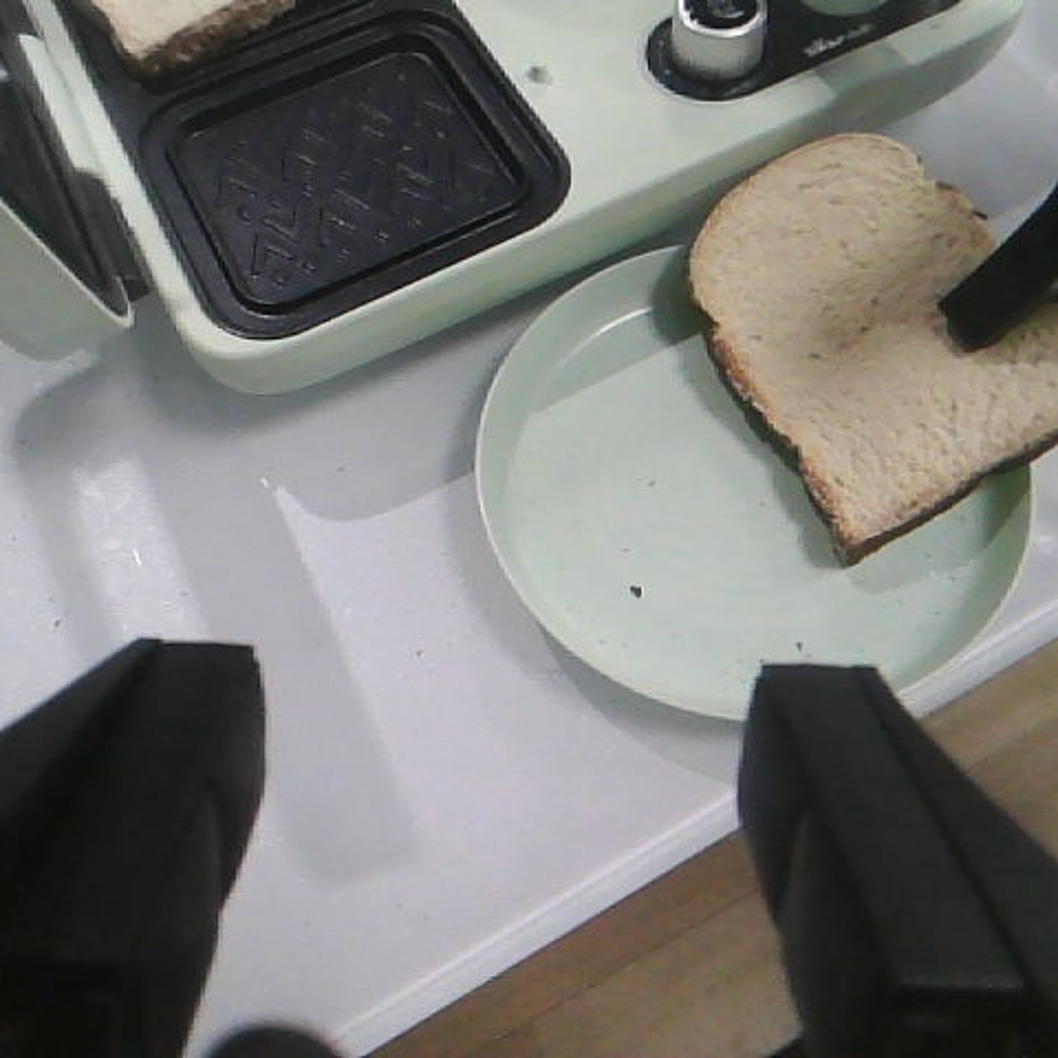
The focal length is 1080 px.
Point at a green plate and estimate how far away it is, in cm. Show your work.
Pixel: (651, 527)
Edges: (501, 370), (949, 659)
Apparent size = √((949 - 501)² + (659 - 370)²) = 533 px
Real size ≈ 17.7 cm
Depth = focal length × real size / apparent size = 1080 × 17.7 / 533 = 35.9 cm
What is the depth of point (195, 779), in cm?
9.1
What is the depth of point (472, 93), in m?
0.40
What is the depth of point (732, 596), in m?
0.36
